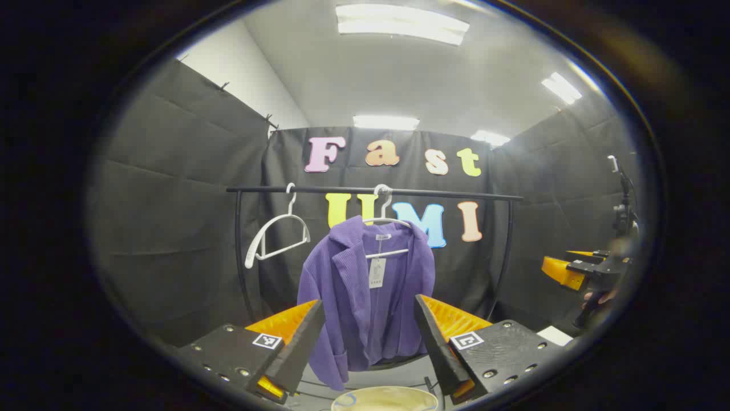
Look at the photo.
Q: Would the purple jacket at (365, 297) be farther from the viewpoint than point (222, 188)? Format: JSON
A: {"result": false}
